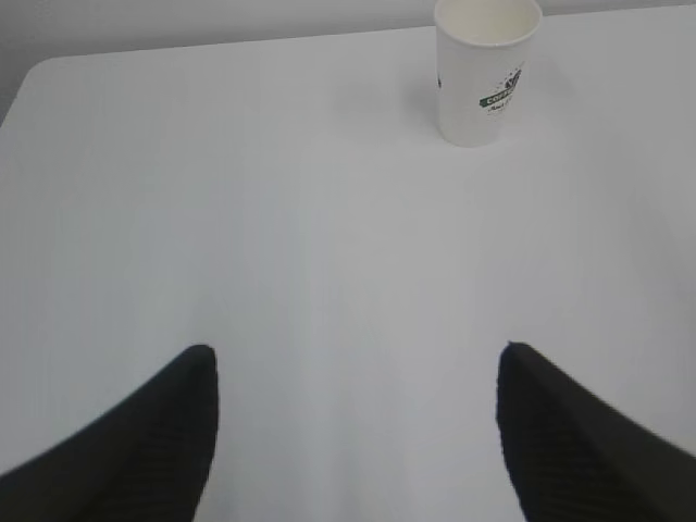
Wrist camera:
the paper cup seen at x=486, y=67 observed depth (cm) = 42.3
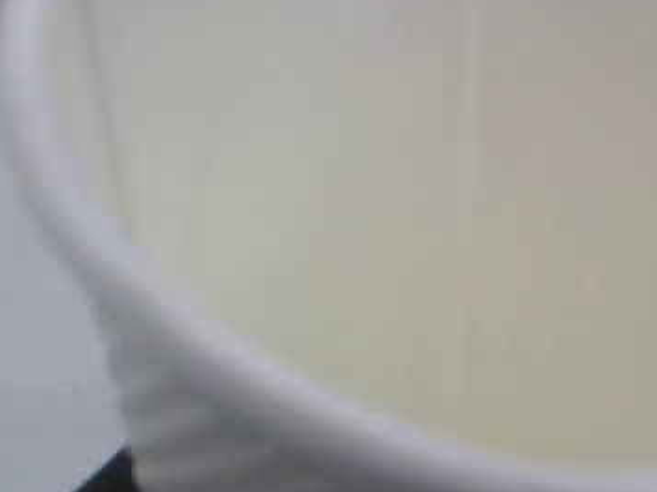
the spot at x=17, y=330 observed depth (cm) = 40.7
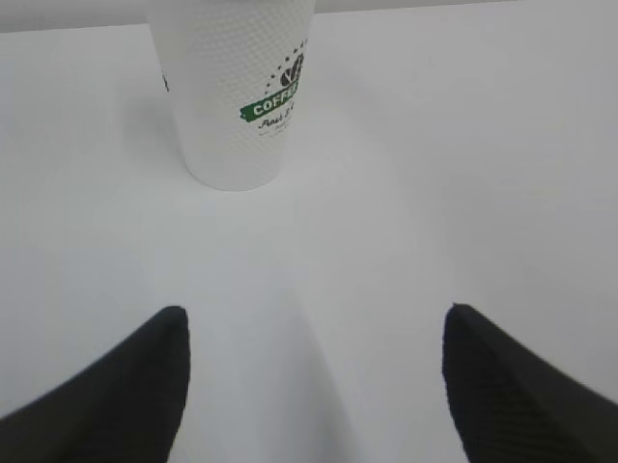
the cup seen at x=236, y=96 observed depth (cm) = 21.5
